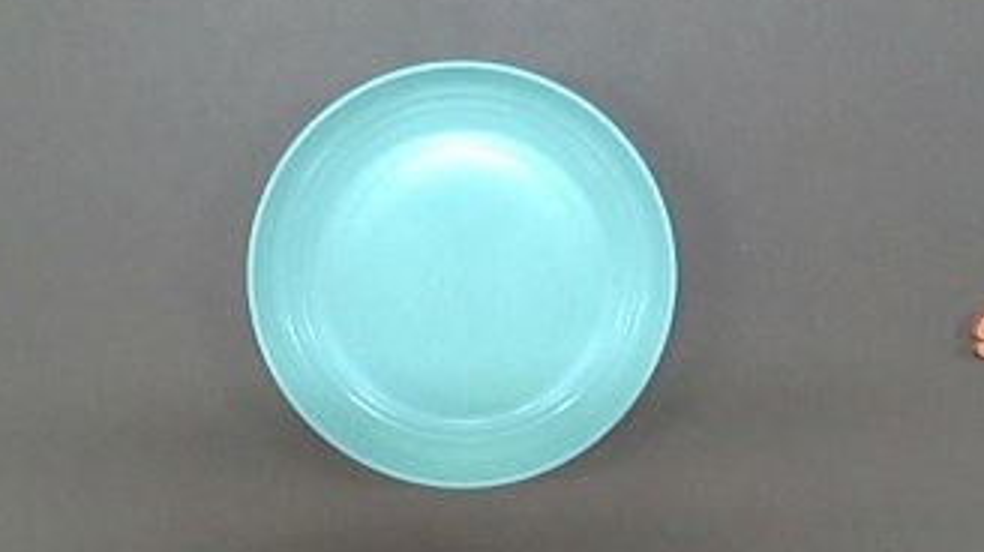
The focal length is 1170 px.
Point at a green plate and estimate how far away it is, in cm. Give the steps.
Position in the image: (463, 238)
Edge pixels: (250, 274), (676, 274)
Apparent size = 676 − 250 = 426 px
Real size ≈ 19.6 cm
Depth = focal length × real size ÷ apparent size = 1170 × 19.6 ÷ 426 = 53.8 cm
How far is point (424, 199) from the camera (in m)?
0.550
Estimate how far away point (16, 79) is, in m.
0.548
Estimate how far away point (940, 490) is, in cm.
57.2
